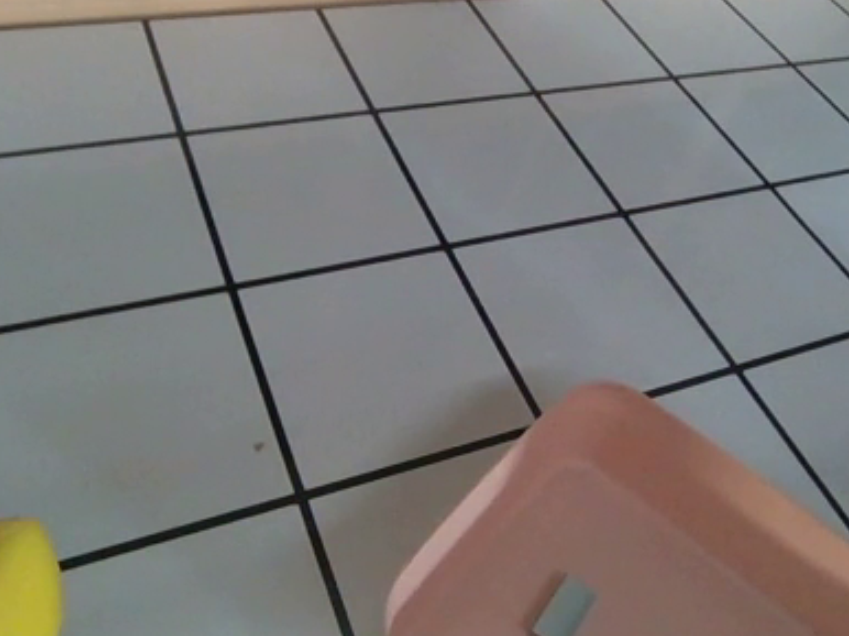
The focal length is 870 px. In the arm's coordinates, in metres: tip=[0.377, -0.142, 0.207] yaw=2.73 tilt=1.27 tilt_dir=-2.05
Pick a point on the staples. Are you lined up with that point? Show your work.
Staples: at (564, 608)
Going straight down, the gripper lands: below the image
Offset right in the image: about 0.072 m
Offset up in the image: about 0.084 m
Image right, in the arm's axes = (cos(yaw), sin(yaw)) = (cos(2.73), sin(2.73)) = (-0.916, 0.400)
Image up, in the arm's axes = (-sin(yaw), cos(yaw)) = (-0.400, -0.916)
Move = offset right * image right + offset up * image up = 0.072 * (-0.916, 0.400) + 0.084 * (-0.400, -0.916) = (-0.100, -0.048) m
New position = tip + move = (0.377, -0.142) + (-0.100, -0.048) = (0.277, -0.190) m
Distance to move = sqrt((-0.100)^2 + (-0.048)^2) = 0.111 m
Lined up (within 0.02 m)? 0.111 >= 0.02, so no
